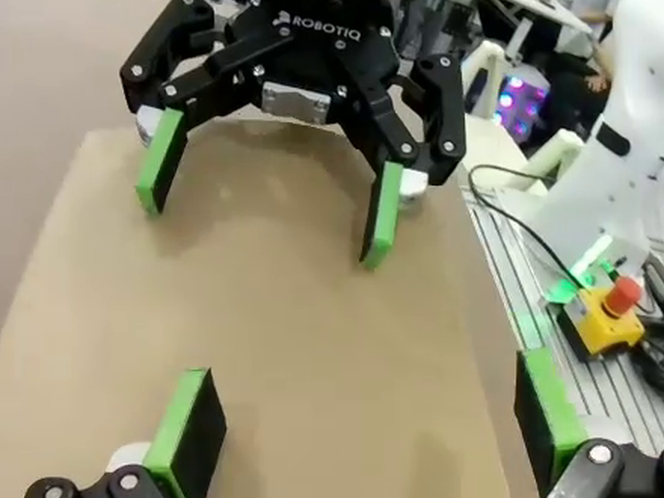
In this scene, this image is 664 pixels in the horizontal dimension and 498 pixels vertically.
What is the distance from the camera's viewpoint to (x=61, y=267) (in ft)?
0.651

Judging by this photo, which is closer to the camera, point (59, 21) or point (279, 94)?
point (279, 94)

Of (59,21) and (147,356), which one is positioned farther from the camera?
(59,21)

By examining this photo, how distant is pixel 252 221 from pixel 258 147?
0.050m

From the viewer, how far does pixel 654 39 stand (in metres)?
0.533

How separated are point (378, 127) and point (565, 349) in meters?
0.499

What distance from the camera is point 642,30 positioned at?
0.549m

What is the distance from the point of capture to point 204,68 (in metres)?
0.223

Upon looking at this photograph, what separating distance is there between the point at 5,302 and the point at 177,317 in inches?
5.82

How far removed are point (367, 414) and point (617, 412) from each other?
509 millimetres

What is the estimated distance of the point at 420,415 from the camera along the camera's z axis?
0.632ft

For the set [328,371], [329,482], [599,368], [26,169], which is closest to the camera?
[329,482]

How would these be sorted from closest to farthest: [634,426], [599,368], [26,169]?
[26,169] < [634,426] < [599,368]

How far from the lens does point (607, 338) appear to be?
58.0 centimetres

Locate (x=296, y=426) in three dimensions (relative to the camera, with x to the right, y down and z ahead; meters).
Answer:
(-0.012, 0.060, 0.178)

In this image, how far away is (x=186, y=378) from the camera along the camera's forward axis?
147 millimetres

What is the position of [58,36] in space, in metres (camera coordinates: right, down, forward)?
(-0.283, -0.211, 0.481)

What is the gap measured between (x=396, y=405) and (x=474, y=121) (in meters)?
1.055

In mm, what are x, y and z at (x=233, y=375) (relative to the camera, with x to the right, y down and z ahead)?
(-34, 44, 185)

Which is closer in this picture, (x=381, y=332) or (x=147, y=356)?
(x=147, y=356)

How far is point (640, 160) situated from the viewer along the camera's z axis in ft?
1.919

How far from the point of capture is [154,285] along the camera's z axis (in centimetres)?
20.2

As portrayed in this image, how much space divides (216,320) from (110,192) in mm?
83
